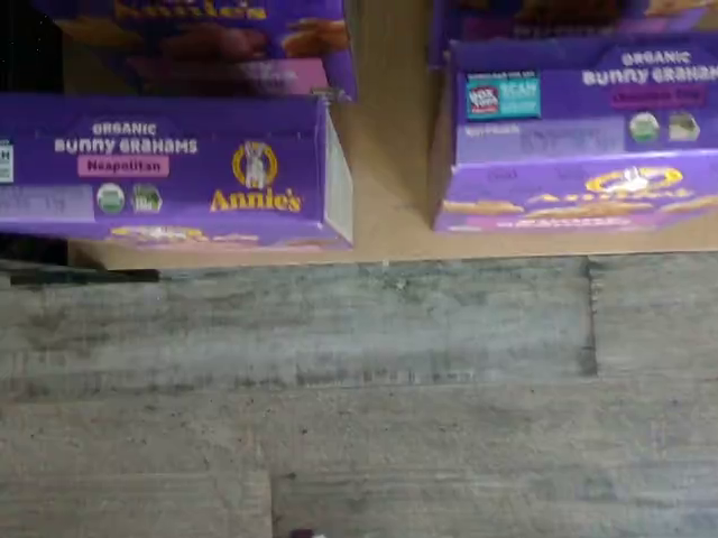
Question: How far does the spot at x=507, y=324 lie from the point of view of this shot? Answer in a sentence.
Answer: The spot at x=507, y=324 has a depth from the camera of 0.494 m.

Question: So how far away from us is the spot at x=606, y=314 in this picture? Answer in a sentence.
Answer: The camera's distance to the spot at x=606, y=314 comes out to 0.491 m.

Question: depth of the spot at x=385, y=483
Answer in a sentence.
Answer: The spot at x=385, y=483 has a depth from the camera of 0.492 m.

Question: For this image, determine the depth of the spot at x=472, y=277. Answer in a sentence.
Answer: Looking through the camera, the spot at x=472, y=277 is about 0.498 m away.

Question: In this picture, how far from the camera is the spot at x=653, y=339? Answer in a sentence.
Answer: Looking through the camera, the spot at x=653, y=339 is about 0.488 m away.

